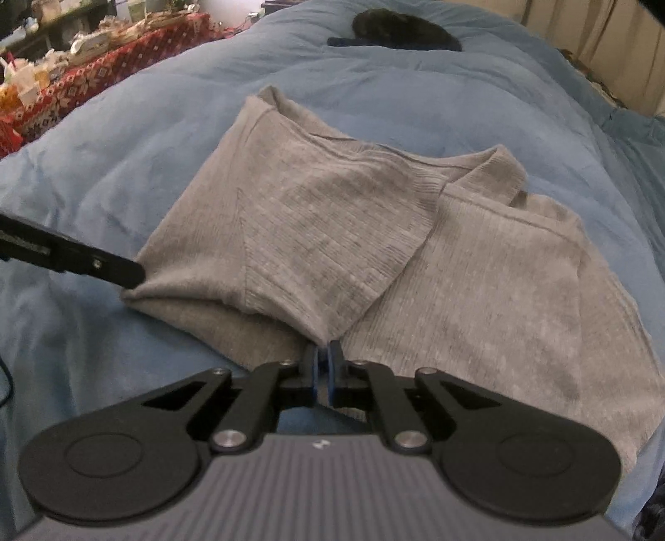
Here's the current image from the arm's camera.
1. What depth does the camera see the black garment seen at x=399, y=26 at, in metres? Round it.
0.62 m
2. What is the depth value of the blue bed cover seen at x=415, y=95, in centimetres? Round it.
37 cm
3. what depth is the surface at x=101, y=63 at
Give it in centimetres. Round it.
67 cm
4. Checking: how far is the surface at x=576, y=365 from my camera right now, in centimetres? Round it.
14 cm
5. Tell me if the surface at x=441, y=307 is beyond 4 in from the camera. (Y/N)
Y
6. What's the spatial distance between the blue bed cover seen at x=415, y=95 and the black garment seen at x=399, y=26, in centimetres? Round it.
50 cm
